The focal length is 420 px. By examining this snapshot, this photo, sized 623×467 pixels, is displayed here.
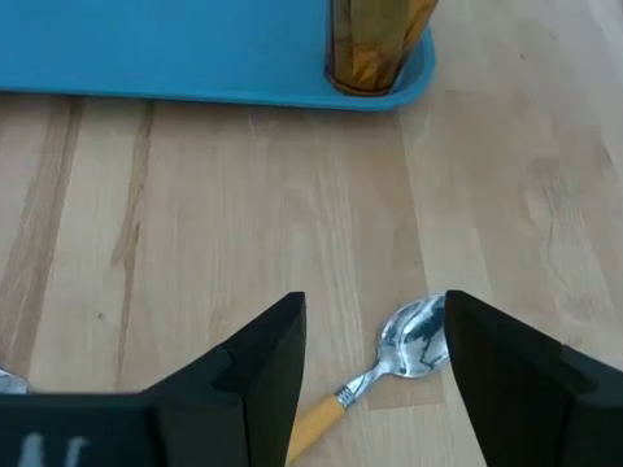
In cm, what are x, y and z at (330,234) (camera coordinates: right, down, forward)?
(1.3, 0.0, 27.8)

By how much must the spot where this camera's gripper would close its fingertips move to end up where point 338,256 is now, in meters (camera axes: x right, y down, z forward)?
(0.001, -0.004, 0.164)

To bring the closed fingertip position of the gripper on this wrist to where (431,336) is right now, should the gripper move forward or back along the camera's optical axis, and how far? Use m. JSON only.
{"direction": "forward", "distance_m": 0.135}

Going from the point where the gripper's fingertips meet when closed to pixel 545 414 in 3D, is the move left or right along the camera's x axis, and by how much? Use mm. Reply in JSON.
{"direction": "right", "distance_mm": 19}

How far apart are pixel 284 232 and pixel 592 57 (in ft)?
1.124

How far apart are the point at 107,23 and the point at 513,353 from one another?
36.5 cm

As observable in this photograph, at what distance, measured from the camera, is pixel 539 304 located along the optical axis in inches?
10.84

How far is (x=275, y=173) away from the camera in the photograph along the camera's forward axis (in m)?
0.291

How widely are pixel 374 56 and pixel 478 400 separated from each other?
251 mm

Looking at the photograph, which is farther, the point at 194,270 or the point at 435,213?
the point at 435,213

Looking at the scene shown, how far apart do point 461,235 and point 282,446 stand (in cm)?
23.9

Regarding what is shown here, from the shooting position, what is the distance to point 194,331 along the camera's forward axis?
0.244 meters

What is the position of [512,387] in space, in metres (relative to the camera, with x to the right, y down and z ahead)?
(0.035, 0.027, 0.071)

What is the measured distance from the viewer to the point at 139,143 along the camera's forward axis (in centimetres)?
28.8

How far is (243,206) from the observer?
0.913 ft

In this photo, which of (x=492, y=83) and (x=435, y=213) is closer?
(x=435, y=213)

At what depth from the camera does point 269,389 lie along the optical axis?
0.070 meters

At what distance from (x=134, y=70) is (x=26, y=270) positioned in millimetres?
157

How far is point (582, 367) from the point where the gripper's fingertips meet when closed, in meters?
0.052

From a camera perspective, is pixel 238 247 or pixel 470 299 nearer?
pixel 470 299

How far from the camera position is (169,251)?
0.261 meters

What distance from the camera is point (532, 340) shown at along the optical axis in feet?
0.244

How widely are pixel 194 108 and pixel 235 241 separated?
0.108 metres

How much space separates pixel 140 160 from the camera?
28.3 cm

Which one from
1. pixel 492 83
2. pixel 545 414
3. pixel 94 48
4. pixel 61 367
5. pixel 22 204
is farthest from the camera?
pixel 492 83

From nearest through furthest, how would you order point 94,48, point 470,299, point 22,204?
point 470,299 → point 22,204 → point 94,48

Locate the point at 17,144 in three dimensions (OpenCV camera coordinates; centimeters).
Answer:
(-18.9, -5.7, 27.8)
